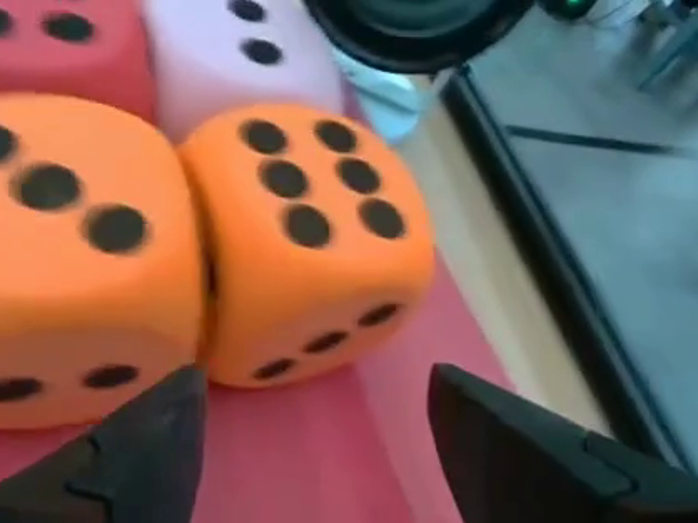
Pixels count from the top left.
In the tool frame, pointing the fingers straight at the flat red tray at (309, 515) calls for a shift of 0.3 centimeters to the right and 8.8 centimeters down.
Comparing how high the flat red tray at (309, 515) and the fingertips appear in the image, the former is lower.
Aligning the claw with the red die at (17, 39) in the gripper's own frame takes 9.2 centimeters to the left and 7.2 centimeters up.
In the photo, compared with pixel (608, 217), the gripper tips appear lower.
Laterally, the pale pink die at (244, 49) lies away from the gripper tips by 2.1 centimeters to the left.
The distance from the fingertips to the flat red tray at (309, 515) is 10.6 centimeters.
